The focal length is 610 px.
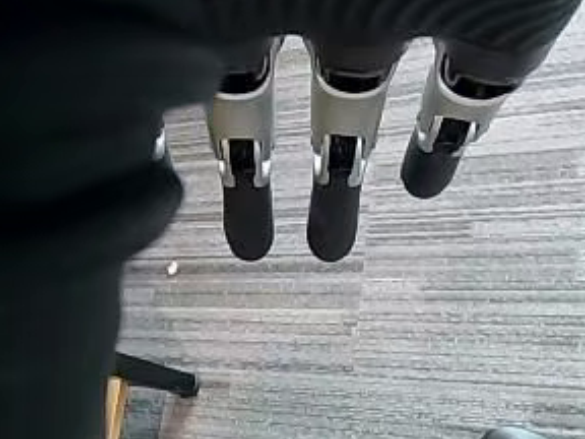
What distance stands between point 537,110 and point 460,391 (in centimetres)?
29.5

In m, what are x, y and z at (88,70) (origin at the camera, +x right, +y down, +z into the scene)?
(-0.014, -0.010, 0.045)

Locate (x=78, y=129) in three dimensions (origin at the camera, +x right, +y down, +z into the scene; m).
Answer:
(-0.016, -0.007, 0.046)

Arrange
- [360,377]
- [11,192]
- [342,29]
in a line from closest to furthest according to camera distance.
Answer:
[11,192]
[342,29]
[360,377]

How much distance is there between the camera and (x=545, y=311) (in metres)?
0.565

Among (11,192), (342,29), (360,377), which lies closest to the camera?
(11,192)

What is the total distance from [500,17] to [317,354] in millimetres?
586

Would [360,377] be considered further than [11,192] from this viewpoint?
Yes

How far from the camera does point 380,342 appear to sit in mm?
615

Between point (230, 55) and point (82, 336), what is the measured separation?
3.5 cm

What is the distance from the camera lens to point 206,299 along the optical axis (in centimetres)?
71.3

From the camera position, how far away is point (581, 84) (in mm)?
631

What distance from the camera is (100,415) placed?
0.059 m

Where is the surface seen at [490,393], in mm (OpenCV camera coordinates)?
(183, 161, 557)

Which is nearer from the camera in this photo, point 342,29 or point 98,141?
point 98,141

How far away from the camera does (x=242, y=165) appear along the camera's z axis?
145 millimetres

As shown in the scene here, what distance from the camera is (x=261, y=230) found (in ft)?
0.534

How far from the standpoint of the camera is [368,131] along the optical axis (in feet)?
0.427

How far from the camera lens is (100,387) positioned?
0.188 ft

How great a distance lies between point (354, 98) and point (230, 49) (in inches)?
1.85

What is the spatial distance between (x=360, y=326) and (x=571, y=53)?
1.152ft

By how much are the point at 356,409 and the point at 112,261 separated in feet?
1.910
